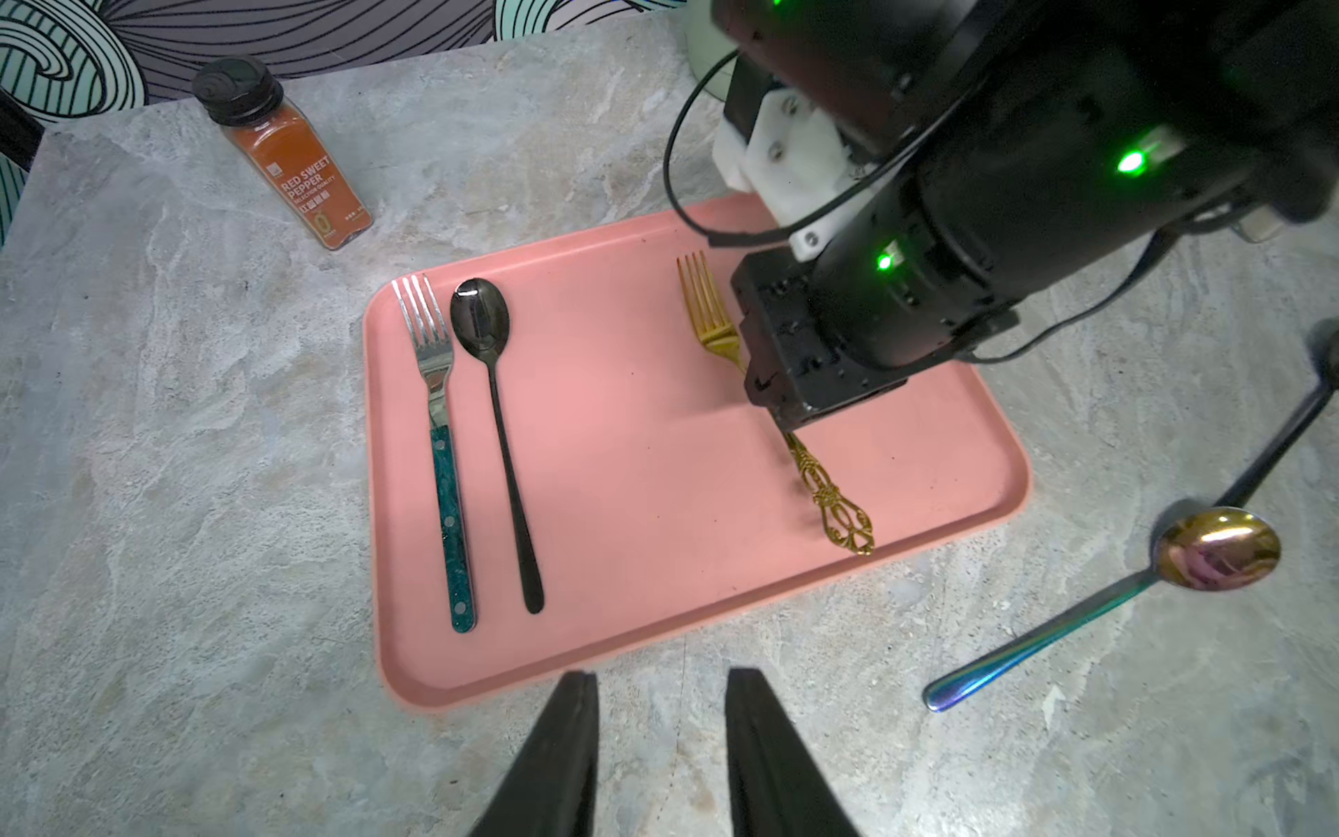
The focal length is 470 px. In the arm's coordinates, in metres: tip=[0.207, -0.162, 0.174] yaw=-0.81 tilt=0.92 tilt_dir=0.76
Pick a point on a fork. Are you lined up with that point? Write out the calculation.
Fork: pixel (429, 335)
Going straight down, the gripper lands at: (665, 671)
Gap right in the picture ≈ -0.162 m
Gap up in the picture ≈ 0.195 m
Picture right, in the arm's axes = (cos(yaw), sin(yaw)) = (cos(-0.81), sin(-0.81)) = (0.689, -0.724)
Picture up, in the arm's axes = (-sin(yaw), cos(yaw)) = (0.724, 0.689)
Move = gap right * picture right + gap up * picture up = -0.162 * (0.689, -0.724) + 0.195 * (0.724, 0.689) = (0.030, 0.252) m
Target = tip + move = (0.207, -0.162) + (0.030, 0.252) = (0.237, 0.090) m
Length of the move = sqrt(0.030^2 + 0.252^2) = 0.254 m
Lined up (within 0.02 m)? 0.254 >= 0.02, so no
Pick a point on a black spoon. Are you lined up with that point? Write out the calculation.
Black spoon: pixel (481, 321)
Going straight down, the gripper lands at: (665, 671)
Gap right in the picture ≈ -0.122 m
Gap up in the picture ≈ 0.197 m
Picture right, in the arm's axes = (cos(yaw), sin(yaw)) = (cos(-0.81), sin(-0.81)) = (0.689, -0.724)
Picture up, in the arm's axes = (-sin(yaw), cos(yaw)) = (0.724, 0.689)
Move = gap right * picture right + gap up * picture up = -0.122 * (0.689, -0.724) + 0.197 * (0.724, 0.689) = (0.059, 0.224) m
Target = tip + move = (0.207, -0.162) + (0.059, 0.224) = (0.266, 0.062) m
Length of the move = sqrt(0.059^2 + 0.224^2) = 0.232 m
Lined up (within 0.02 m)? 0.232 >= 0.02, so no
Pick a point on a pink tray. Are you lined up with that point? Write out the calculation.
Pink tray: pixel (671, 513)
Going straight down, the gripper lands at: (665, 671)
Gap right in the picture ≈ 0.004 m
Gap up in the picture ≈ 0.080 m
Picture right, in the arm's axes = (cos(yaw), sin(yaw)) = (cos(-0.81), sin(-0.81)) = (0.689, -0.724)
Picture up, in the arm's axes = (-sin(yaw), cos(yaw)) = (0.724, 0.689)
Move = gap right * picture right + gap up * picture up = 0.004 * (0.689, -0.724) + 0.080 * (0.724, 0.689) = (0.061, 0.052) m
Target = tip + move = (0.207, -0.162) + (0.061, 0.052) = (0.268, -0.110) m
Length of the move = sqrt(0.061^2 + 0.052^2) = 0.080 m
Lined up (within 0.02 m)? 0.080 >= 0.02, so no
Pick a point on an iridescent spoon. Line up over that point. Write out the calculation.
Iridescent spoon: pixel (1215, 550)
Going straight down, the gripper lands at: (665, 671)
Gap right in the picture ≈ 0.299 m
Gap up in the picture ≈ 0.055 m
Picture right, in the arm's axes = (cos(yaw), sin(yaw)) = (cos(-0.81), sin(-0.81)) = (0.689, -0.724)
Picture up, in the arm's axes = (-sin(yaw), cos(yaw)) = (0.724, 0.689)
Move = gap right * picture right + gap up * picture up = 0.299 * (0.689, -0.724) + 0.055 * (0.724, 0.689) = (0.246, -0.179) m
Target = tip + move = (0.207, -0.162) + (0.246, -0.179) = (0.453, -0.341) m
Length of the move = sqrt(0.246^2 + (-0.179)^2) = 0.304 m
Already lined up (within 0.02 m)? 0.304 >= 0.02, so no
